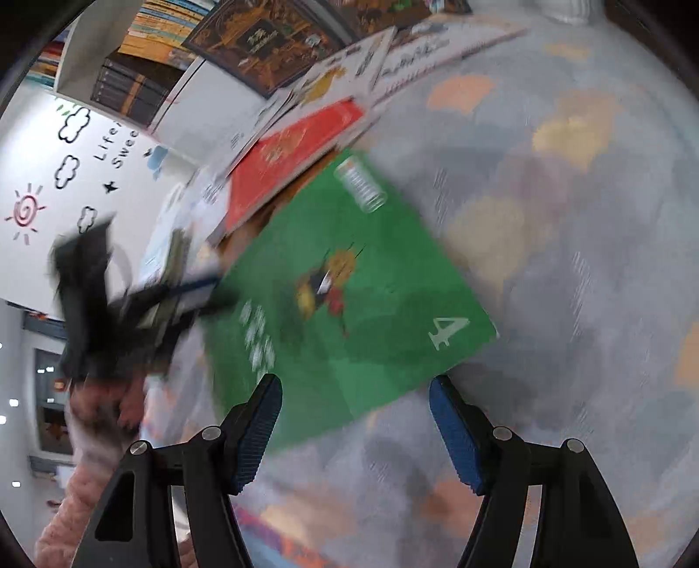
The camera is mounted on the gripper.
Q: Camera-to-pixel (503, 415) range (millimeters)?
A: 99 millimeters
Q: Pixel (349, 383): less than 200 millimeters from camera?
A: Yes
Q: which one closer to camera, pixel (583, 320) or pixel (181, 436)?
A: Pixel (583, 320)
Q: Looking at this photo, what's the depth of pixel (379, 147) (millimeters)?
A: 173 millimeters
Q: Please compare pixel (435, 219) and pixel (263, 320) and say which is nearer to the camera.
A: Pixel (435, 219)
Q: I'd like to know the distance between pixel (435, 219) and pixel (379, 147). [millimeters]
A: 83 millimeters
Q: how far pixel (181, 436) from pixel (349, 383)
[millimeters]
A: 270 millimeters
